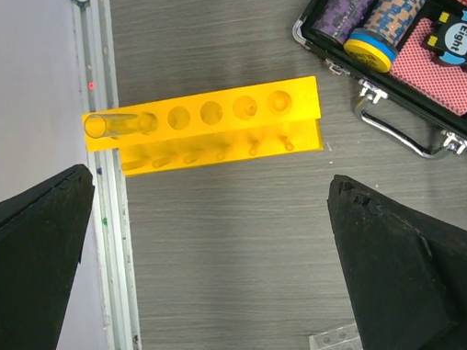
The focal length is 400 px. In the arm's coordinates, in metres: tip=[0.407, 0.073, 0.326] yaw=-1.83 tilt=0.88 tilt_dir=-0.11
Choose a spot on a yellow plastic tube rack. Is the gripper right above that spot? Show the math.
Yellow plastic tube rack: pixel (245, 122)
Where the gripper would land: (260, 145)
Gap right in the picture ≈ -0.010 m
Gap up in the picture ≈ 0.024 m
Picture right, in the arm's axes = (cos(yaw), sin(yaw)) = (cos(-1.83), sin(-1.83)) = (-0.256, -0.967)
Picture up, in the arm's axes = (-sin(yaw), cos(yaw)) = (0.967, -0.256)
Move = gap right · picture right + gap up · picture up = -0.010 · (-0.256, -0.967) + 0.024 · (0.967, -0.256) = (0.026, 0.004) m
New position = tip + move = (0.407, 0.073) + (0.026, 0.004) = (0.433, 0.077) m
Length of the move = √(0.026² + 0.004²) = 0.026 m
Lined up (within 0.02 m)? 0.026 ≥ 0.02, so no
